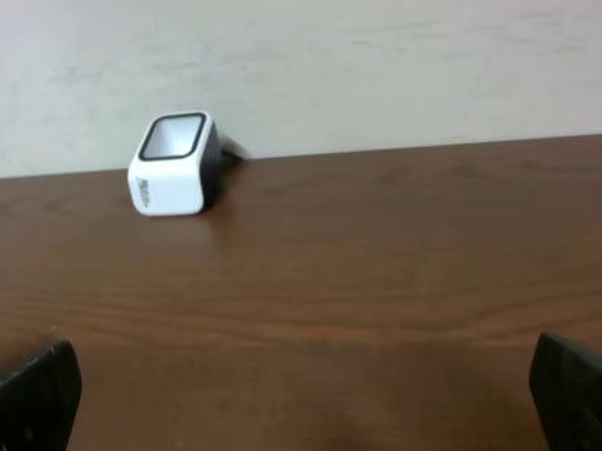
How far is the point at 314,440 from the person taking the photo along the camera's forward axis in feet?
0.871

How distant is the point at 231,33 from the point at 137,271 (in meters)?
0.316

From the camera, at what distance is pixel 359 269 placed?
39.5 centimetres

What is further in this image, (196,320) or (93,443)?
(196,320)

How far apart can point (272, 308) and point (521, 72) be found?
41.7 centimetres

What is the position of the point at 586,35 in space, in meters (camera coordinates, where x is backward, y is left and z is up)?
(-0.503, -0.325, 0.217)

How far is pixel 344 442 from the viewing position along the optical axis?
0.859ft

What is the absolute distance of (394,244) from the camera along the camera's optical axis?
420mm

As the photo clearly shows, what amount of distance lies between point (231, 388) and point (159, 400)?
0.049 m

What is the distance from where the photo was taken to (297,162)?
611mm

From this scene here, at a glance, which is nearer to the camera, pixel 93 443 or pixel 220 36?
pixel 93 443

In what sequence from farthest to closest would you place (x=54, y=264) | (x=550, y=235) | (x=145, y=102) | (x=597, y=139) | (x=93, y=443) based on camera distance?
(x=145, y=102) → (x=597, y=139) → (x=54, y=264) → (x=550, y=235) → (x=93, y=443)

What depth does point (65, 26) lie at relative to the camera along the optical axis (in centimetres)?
57.7

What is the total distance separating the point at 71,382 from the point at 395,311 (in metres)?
0.282

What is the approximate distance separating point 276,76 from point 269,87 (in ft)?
0.057

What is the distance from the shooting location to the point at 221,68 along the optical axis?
580 mm

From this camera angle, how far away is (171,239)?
48.5 cm

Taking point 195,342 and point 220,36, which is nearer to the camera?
point 195,342

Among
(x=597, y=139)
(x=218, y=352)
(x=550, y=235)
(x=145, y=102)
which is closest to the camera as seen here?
(x=218, y=352)

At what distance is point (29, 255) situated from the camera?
1.632ft

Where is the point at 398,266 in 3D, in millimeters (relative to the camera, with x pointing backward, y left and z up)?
(-391, -85, -36)

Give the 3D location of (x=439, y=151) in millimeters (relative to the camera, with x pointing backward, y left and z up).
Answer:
(-579, -180, 97)

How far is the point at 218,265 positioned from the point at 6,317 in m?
0.197
